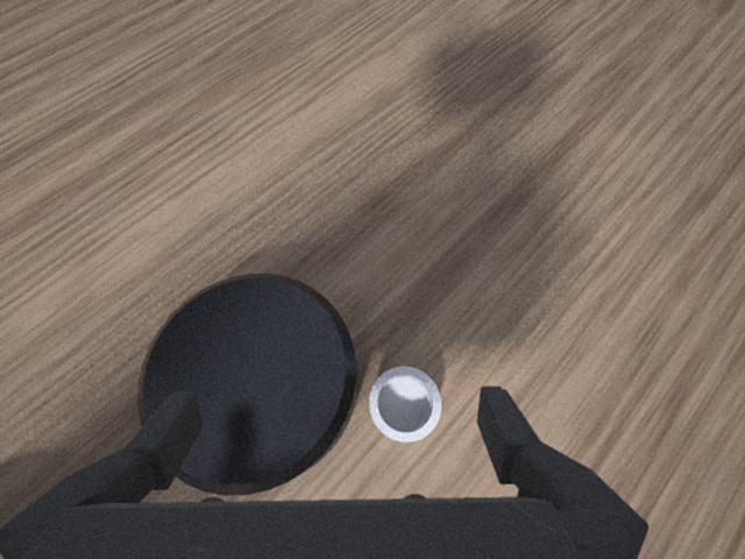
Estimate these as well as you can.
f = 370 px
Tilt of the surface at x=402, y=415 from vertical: 90 degrees
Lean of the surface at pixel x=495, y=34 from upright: 90 degrees
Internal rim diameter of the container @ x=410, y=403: 2 centimeters
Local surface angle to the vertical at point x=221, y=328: 90 degrees
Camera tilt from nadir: 22 degrees
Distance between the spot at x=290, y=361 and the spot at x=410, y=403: 6 centimeters
